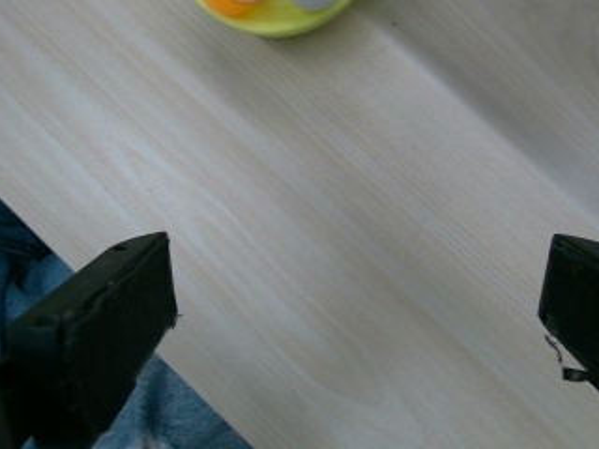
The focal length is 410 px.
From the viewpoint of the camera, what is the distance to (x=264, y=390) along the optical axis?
0.200 metres

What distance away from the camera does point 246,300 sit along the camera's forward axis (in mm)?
201

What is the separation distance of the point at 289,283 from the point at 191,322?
0.053m

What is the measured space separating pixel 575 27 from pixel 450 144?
7.8 cm

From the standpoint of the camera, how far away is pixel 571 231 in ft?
0.590

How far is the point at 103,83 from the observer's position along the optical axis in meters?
0.211

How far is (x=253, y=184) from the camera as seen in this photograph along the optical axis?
0.657 ft

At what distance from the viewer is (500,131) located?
18.4 centimetres

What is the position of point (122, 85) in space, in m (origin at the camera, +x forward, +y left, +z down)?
(0.210, 0.089, -0.070)

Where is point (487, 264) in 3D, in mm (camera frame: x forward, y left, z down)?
(185, -88, 19)

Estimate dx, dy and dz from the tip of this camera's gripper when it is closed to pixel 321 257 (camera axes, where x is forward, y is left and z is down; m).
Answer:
(0.084, 0.004, 0.009)

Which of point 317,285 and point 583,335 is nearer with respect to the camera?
point 583,335

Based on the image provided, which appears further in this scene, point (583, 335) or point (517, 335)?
point (517, 335)

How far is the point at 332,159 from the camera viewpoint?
19.5cm

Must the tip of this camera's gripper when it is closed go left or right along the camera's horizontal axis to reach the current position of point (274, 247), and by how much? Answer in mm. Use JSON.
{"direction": "left", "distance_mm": 27}

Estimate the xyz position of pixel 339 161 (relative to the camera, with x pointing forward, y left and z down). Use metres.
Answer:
(0.194, -0.020, -0.030)

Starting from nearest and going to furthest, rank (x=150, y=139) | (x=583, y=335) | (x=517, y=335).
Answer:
(x=583, y=335)
(x=517, y=335)
(x=150, y=139)

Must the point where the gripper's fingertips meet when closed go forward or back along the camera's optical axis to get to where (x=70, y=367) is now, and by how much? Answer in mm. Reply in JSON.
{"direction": "back", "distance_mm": 50}

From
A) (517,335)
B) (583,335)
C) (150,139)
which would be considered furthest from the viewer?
(150,139)

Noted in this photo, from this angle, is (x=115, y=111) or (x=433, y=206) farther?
(x=115, y=111)

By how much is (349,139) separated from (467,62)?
65mm

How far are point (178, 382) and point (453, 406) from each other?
0.142m

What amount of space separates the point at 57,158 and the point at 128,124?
0.042 metres

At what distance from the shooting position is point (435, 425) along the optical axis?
0.189 metres

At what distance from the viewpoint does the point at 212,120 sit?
203mm

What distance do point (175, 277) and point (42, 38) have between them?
14.2 cm

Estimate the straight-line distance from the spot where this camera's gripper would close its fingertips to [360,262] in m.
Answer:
0.084
